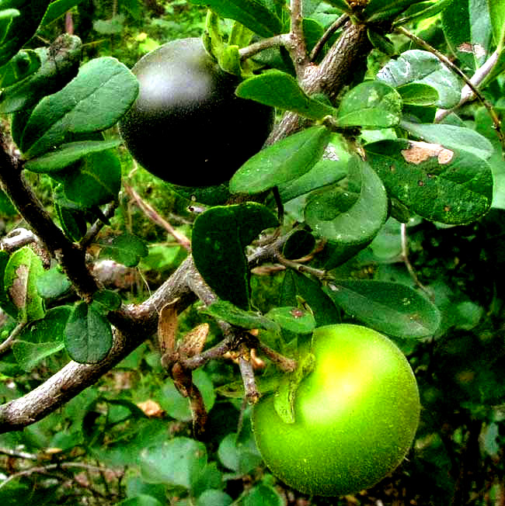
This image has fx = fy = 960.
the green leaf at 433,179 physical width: 9 mm
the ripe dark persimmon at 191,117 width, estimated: 19 mm
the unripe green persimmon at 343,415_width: 23 mm
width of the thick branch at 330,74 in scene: 5 mm
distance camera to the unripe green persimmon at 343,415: 123 mm
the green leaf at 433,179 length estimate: 17 mm
